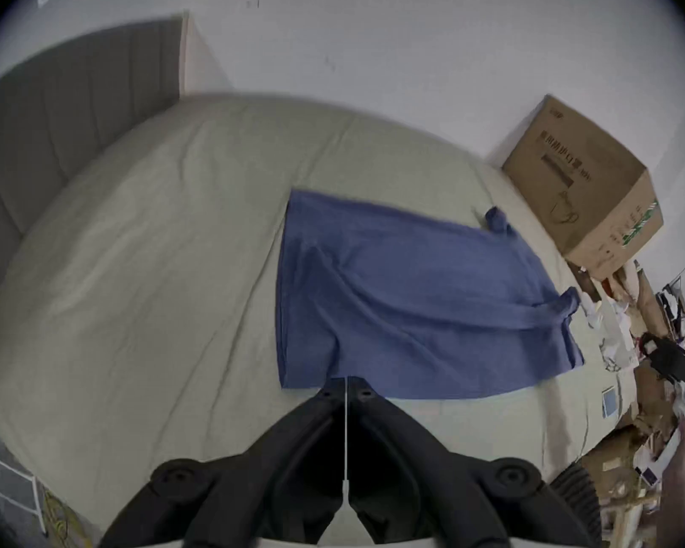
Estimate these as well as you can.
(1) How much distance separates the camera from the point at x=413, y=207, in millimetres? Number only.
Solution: 460
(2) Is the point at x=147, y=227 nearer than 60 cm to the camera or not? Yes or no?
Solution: Yes
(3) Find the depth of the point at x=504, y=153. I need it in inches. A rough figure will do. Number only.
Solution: 37
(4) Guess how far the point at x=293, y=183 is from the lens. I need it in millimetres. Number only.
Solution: 408
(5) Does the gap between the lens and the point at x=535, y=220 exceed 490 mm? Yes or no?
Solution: Yes
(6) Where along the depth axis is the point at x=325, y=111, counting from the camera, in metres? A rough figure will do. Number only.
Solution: 0.70
